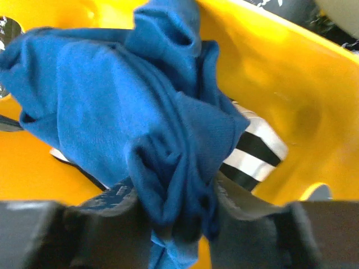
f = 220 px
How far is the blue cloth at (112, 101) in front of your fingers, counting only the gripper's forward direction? 1.5 centimeters
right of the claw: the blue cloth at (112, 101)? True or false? false
